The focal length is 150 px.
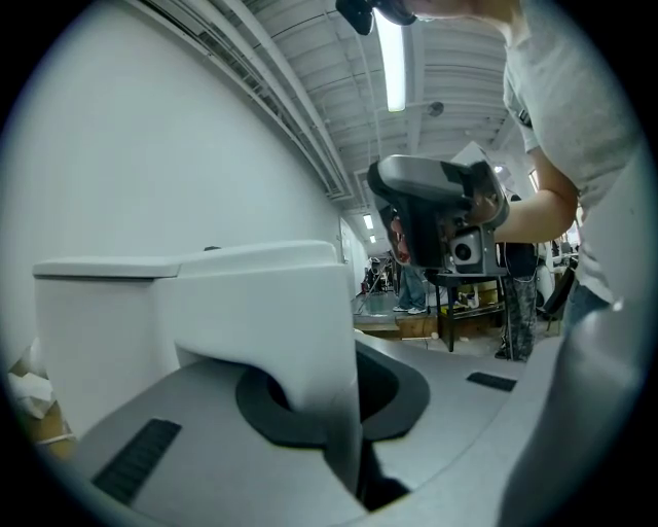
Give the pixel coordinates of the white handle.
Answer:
(299, 330)

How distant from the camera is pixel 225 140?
0.808 m

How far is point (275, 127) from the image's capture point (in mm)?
1351

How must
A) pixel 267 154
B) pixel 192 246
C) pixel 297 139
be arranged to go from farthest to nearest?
1. pixel 297 139
2. pixel 267 154
3. pixel 192 246

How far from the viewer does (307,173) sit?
207.7cm

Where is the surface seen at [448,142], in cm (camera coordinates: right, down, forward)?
(186.0, -186.7, 170.5)

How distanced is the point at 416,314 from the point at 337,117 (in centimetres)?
269.5

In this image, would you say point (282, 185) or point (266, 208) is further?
point (282, 185)

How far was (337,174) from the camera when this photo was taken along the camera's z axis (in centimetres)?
222.0

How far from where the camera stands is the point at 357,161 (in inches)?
90.13

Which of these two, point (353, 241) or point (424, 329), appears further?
point (353, 241)

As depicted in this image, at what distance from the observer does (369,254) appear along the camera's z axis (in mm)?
4255

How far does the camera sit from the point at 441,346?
1.389 meters

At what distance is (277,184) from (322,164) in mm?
1082

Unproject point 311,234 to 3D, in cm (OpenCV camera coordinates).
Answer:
(-24.0, -35.7, 196.9)

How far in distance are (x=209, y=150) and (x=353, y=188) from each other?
2495mm

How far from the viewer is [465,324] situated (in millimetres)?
1459

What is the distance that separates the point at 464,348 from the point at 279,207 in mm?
2416
